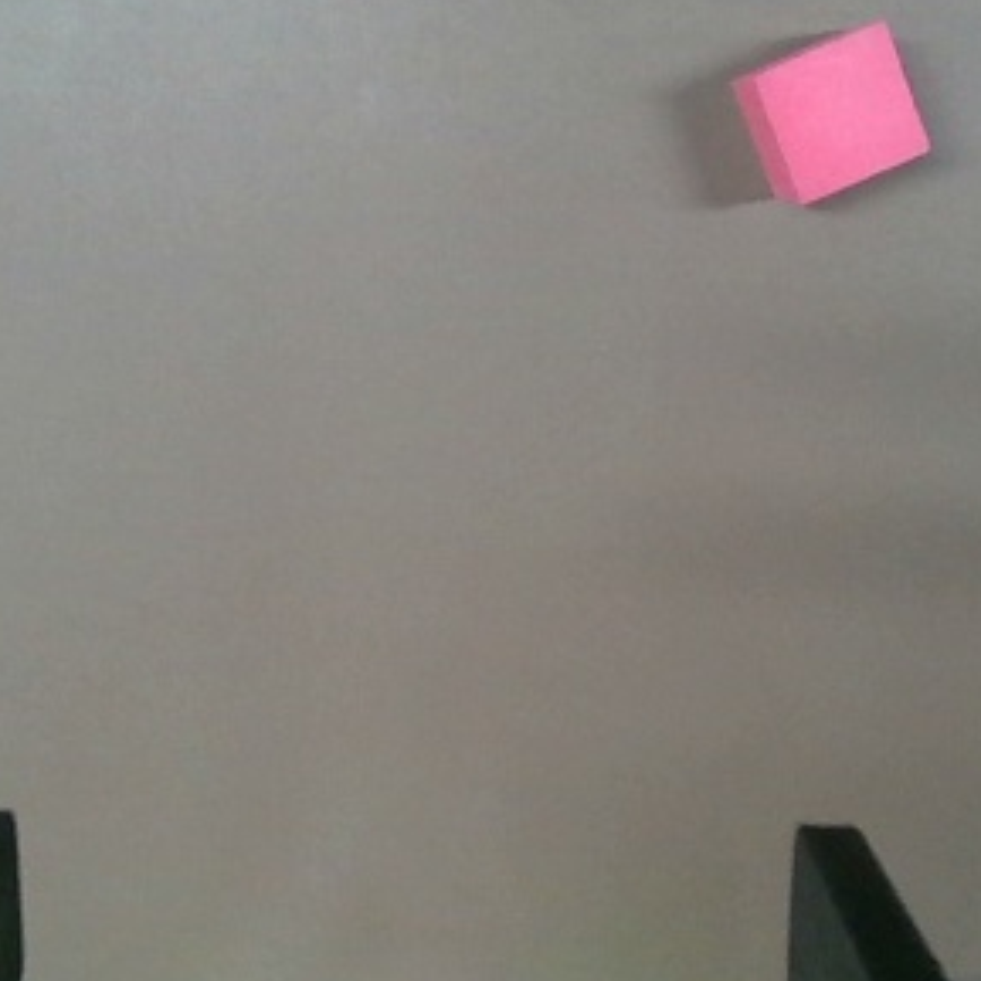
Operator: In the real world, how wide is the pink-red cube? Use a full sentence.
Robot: To grasp the pink-red cube, the gripper must open about 2.6 in.
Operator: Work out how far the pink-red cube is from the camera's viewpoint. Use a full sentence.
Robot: The range from the camera to the pink-red cube is 22.0 in.
